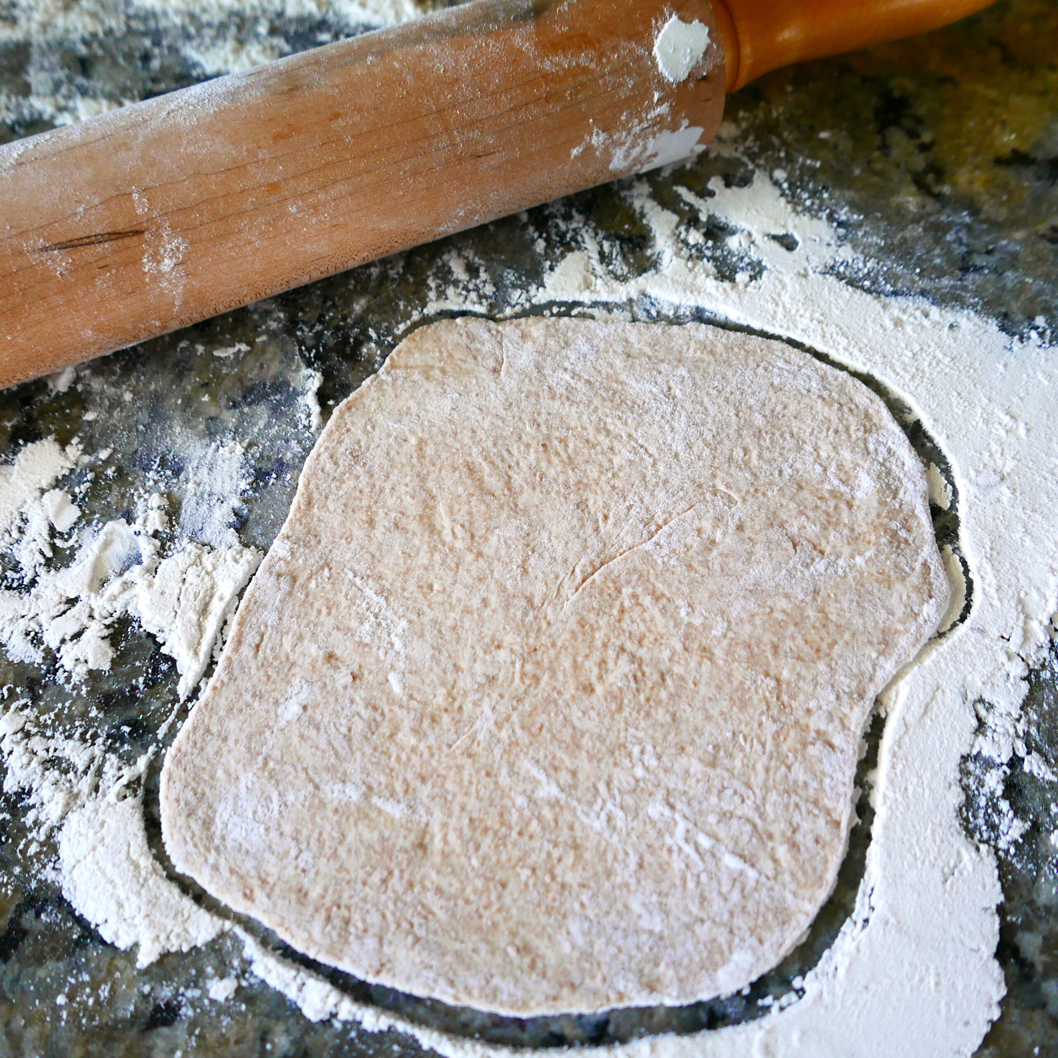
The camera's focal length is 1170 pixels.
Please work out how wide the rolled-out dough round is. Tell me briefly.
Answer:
16.9cm or so.
